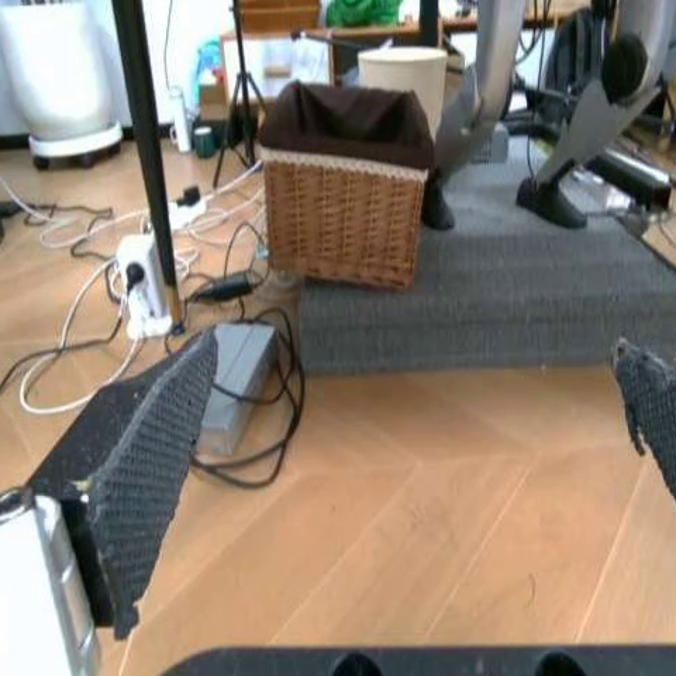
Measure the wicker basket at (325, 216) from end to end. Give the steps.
Actual span: about 28.6 cm
Edges: (266, 209), (416, 229)
Span in pixels = sqrt((416 - 266)^2 + (229 - 209)^2) = 151 px
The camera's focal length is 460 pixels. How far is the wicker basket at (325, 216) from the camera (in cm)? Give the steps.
Distance from the camera = focal length * actual span / span in pixels = 460 * 28.6 / 151 = 87.1 cm
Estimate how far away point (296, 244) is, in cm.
88.2
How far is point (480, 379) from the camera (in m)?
0.895
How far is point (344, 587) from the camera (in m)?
0.596
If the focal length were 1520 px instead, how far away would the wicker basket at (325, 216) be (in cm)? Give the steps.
Distance from the camera = focal length * actual span / span in pixels = 1520 * 28.6 / 151 = 287.9 cm
